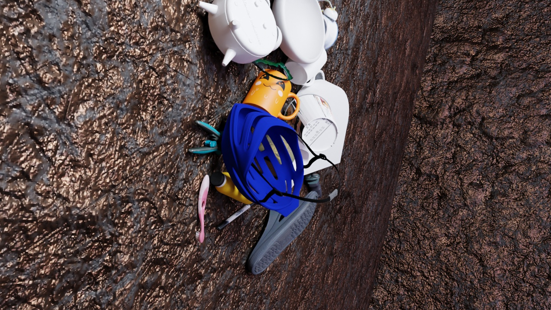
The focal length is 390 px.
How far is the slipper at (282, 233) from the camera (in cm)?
103.8
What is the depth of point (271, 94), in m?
0.797
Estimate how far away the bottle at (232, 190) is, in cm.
82.1
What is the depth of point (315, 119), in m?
0.887
